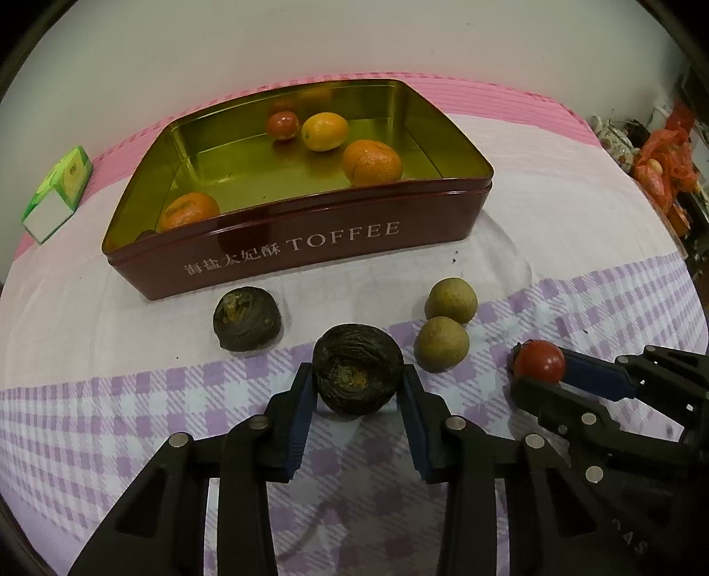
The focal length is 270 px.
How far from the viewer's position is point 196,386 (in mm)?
121

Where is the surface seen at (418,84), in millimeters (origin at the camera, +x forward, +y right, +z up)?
(303, 93, 317)

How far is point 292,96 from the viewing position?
199mm

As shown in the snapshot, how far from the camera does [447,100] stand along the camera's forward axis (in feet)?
0.930

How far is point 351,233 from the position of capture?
0.139 metres

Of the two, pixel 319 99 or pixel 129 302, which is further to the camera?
pixel 319 99

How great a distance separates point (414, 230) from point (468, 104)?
29.5 centimetres

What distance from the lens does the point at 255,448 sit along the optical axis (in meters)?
0.066

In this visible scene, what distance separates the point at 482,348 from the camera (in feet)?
0.435

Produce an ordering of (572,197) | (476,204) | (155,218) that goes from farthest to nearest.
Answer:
1. (572,197)
2. (155,218)
3. (476,204)

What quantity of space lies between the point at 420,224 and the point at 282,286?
0.277 ft

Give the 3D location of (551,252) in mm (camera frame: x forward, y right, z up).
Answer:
(165, 147, 35)

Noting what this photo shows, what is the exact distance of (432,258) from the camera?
159 millimetres

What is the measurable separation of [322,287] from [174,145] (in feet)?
0.711

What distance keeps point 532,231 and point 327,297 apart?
161 millimetres

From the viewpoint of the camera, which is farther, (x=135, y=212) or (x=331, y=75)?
(x=331, y=75)

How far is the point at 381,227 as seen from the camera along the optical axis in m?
0.139

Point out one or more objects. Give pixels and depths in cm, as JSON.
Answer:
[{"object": "toffee tin", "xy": [310, 244], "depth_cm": 13.9}, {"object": "dark wrinkled fruit", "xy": [358, 375], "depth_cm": 10.4}]
